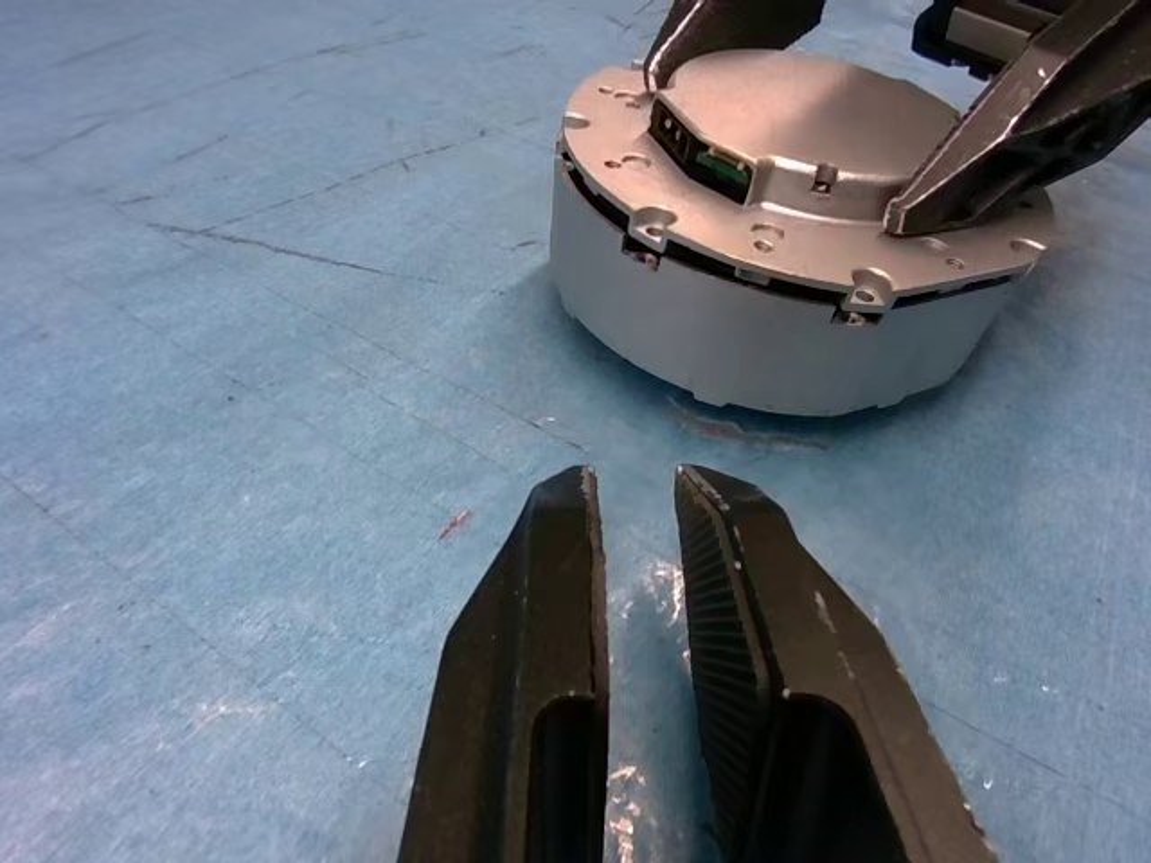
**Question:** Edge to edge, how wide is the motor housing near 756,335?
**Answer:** The motor housing near 756,335: about 88 mm.

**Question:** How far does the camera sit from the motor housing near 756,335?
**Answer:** Close to 120 mm.

